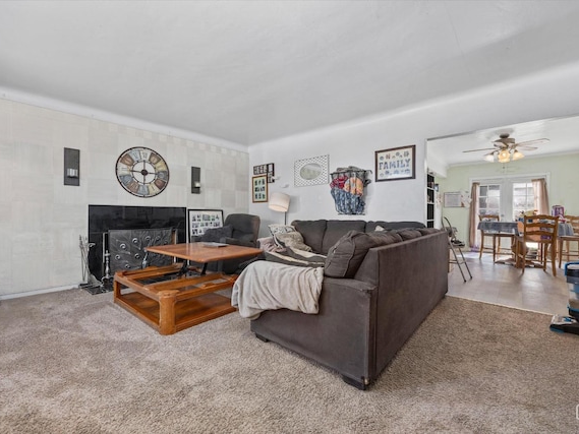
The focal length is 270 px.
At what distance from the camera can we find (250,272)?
1.96 m

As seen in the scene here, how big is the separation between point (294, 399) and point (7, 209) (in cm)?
384

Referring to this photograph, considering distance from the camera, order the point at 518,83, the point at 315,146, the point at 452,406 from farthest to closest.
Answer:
the point at 315,146, the point at 518,83, the point at 452,406

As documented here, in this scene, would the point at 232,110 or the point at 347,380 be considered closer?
the point at 347,380

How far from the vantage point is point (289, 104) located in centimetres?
355

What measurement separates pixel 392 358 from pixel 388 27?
2.41 metres

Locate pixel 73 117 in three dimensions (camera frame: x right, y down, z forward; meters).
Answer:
(-2.86, -1.33, 3.56)

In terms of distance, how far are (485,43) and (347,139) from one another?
7.28 feet

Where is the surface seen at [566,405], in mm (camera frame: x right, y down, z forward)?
(1396, 949, 1344)

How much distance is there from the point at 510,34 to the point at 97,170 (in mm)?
4791

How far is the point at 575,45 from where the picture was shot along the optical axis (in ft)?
7.38

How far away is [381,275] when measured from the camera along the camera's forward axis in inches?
59.7

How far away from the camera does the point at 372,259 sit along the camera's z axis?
1509mm

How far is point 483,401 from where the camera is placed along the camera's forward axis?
4.51 ft

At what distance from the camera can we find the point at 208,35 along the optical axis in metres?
2.15

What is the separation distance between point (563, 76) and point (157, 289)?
14.8 feet

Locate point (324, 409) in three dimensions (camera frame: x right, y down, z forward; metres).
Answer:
(0.17, 0.95, 1.32)

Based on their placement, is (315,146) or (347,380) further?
(315,146)

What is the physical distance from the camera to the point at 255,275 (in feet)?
6.28

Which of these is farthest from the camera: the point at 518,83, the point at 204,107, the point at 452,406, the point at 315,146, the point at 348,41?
the point at 315,146

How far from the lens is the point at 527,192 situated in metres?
6.35

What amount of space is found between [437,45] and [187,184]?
13.2 ft

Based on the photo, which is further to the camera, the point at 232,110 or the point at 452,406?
the point at 232,110
